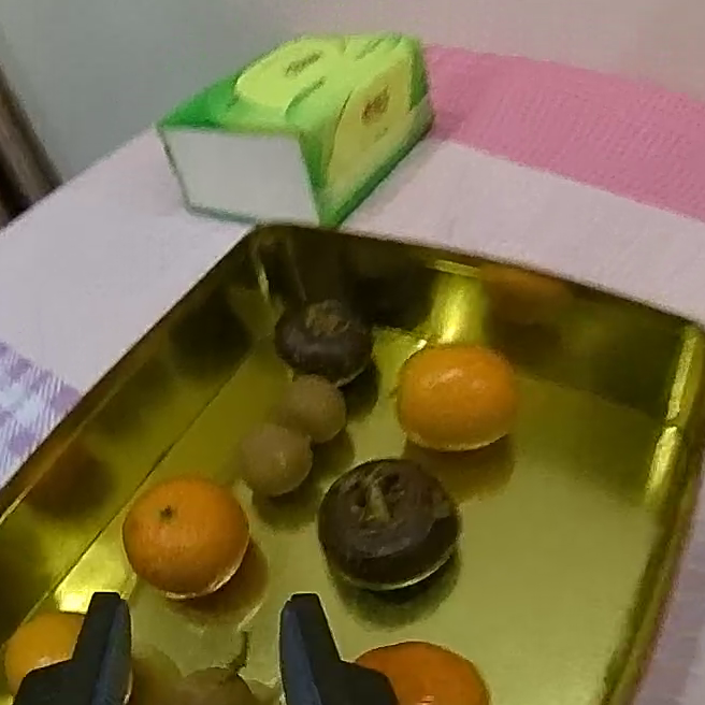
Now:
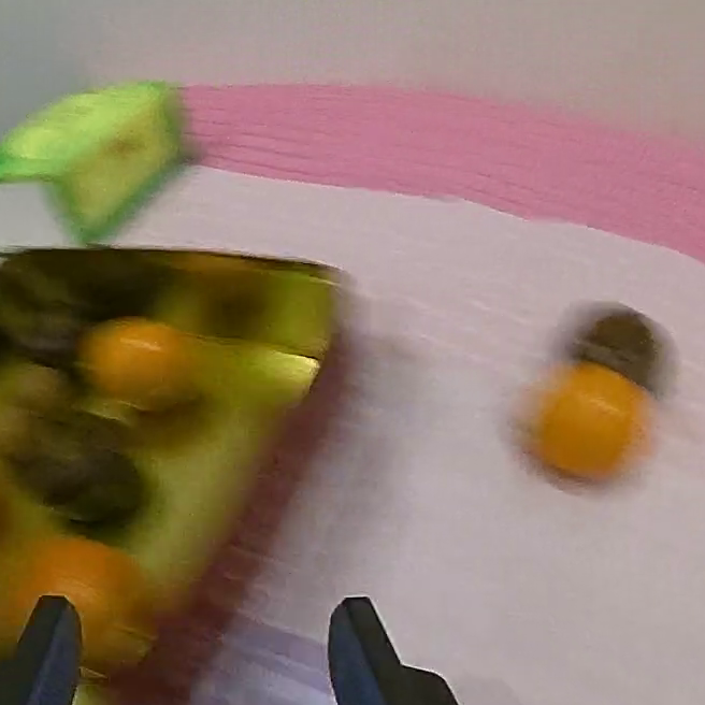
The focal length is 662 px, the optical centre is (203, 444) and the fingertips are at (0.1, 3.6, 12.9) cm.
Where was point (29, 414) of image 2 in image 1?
[304, 439]
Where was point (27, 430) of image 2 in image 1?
[297, 459]
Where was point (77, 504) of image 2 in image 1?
[383, 574]
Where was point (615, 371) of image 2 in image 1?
out of view
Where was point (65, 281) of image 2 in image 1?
[335, 273]
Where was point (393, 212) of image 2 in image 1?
[679, 238]
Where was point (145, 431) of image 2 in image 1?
[442, 477]
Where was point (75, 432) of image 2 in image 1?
[389, 484]
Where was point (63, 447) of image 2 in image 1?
[371, 499]
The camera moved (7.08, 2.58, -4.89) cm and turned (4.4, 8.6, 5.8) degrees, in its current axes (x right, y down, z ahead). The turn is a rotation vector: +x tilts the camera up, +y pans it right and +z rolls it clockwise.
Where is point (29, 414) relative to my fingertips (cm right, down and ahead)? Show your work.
Match in image 1: (304, 439)
Lens distortion: small
Corrected for the turn = (304, 439) rotated by (-4.4, -8.6, -5.8) degrees = (206, 485)
Shift in x = 206 - 29 = 177 px
Pixels from centre = 206 - 203 = 3 px
Depth = (focal length * move right - pixels from centre * move ahead) / shift = (662 * 7.08 - 3 * (-4.89)) / 177 = (4686.96 - (-14.67)) / 177 = 4701.63 / 177 = 26.6 cm
Right of the camera ≈ -7.2 cm
Down from the camera ≈ -1.2 cm
From the fingertips = (right, down, depth) - fingertips = (-7.2, -1.2, 26.6) - (0.1, 3.6, 12.9) = (-7.3, -4.8, 13.7) cm
Between the fingers? no
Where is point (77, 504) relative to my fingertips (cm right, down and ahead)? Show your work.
Match in image 1: (383, 574)
Lens distortion: small
Corrected for the turn = (383, 574) rotated by (-4.4, -8.6, -5.8) degrees = (296, 609)
Shift in x = 296 - 77 = 219 px
Pixels from centre = 296 - 203 = 93 px
Depth = (focal length * move right - pixels from centre * move ahead) / shift = (662 * 7.08 - 93 * (-4.89)) / 219 = (4686.96 - (-454.77)) / 219 = 5141.73 / 219 = 23.5 cm
Right of the camera = (x - centre x) * depth / focal length = (77 - 203) * 23.5 / 662 = -4.5 cm
Down from the camera = (y - centre y) * depth / focal length = (504 - 444) * 23.5 / 662 = 2.1 cm
From the fingertips = (right, down, depth) - fingertips = (-4.5, 2.1, 23.5) - (0.1, 3.6, 12.9) = (-4.6, -1.5, 10.6) cm
Between the fingers? no
